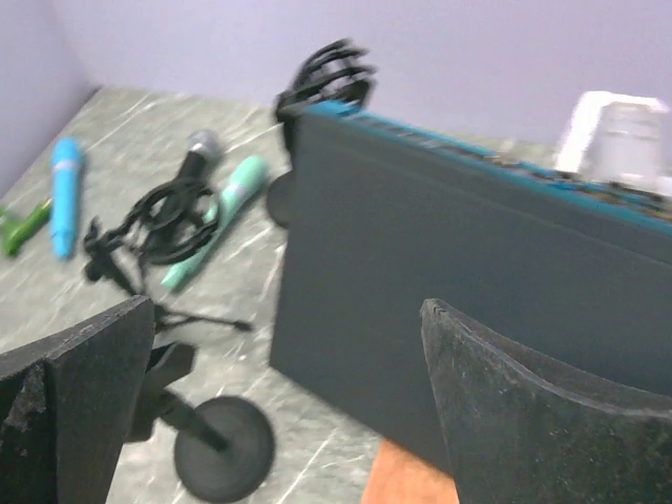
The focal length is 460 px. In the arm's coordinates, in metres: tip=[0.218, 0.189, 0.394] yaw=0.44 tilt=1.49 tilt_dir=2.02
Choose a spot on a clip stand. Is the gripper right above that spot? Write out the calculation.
Clip stand: at (320, 84)
Where the gripper would land: (355, 487)
Error right in the image ~ 0.001 m
Error up in the image ~ 0.321 m
Image right, in the arm's axes = (cos(yaw), sin(yaw)) = (cos(0.44), sin(0.44)) = (0.905, 0.426)
Image up, in the arm's axes = (-sin(yaw), cos(yaw)) = (-0.426, 0.905)
Move = error right * image right + error up * image up = 0.001 * (0.905, 0.426) + 0.321 * (-0.426, 0.905) = (-0.136, 0.291) m
Goal = tip + move = (0.218, 0.189) + (-0.136, 0.291) = (0.082, 0.480) m
Length of the move = sqrt((-0.136)**2 + 0.291**2) = 0.321 m
Lined up (within 0.02 m)? 0.321 >= 0.02, so no
